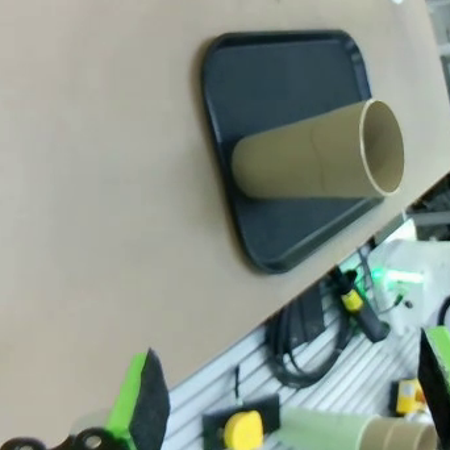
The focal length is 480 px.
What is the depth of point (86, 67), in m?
0.371
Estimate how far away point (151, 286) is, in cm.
39.9
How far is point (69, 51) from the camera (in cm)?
36.0
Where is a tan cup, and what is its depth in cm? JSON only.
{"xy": [313, 154], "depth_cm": 40.8}
